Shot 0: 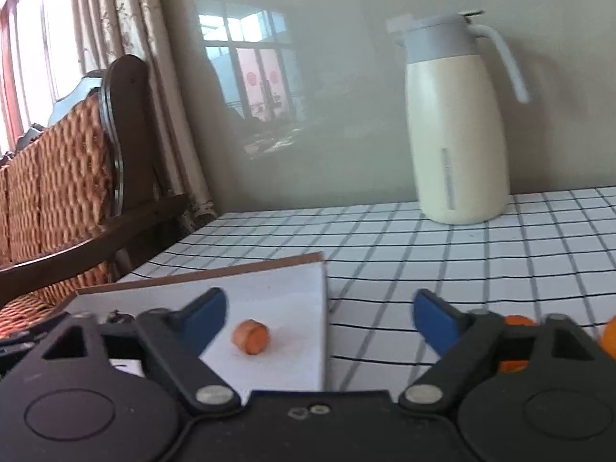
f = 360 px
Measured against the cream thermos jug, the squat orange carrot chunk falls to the left in the image.
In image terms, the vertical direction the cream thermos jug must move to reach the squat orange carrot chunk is down.
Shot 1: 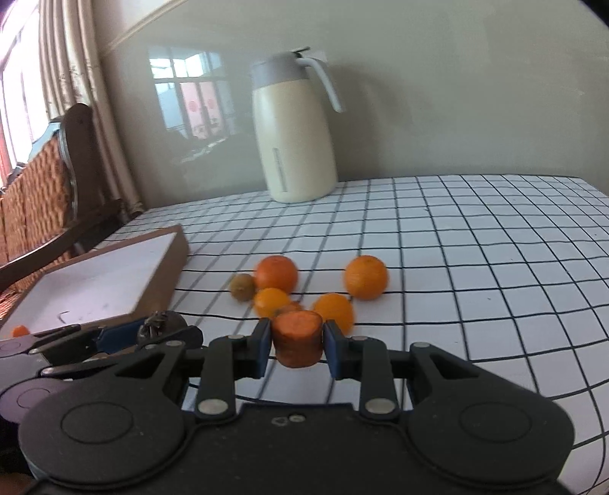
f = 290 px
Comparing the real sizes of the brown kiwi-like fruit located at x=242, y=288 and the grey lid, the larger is the grey lid.
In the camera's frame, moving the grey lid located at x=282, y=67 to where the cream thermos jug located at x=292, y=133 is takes 1.8 centimetres to the right, 10.7 centimetres down and 4.7 centimetres forward.
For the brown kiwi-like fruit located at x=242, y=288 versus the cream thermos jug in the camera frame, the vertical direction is down.
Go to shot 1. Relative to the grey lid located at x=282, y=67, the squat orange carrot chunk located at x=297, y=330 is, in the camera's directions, 2.6 centimetres to the right, 34.8 centimetres down and 26.9 centimetres back.
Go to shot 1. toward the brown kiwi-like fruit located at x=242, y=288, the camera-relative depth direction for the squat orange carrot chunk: farther
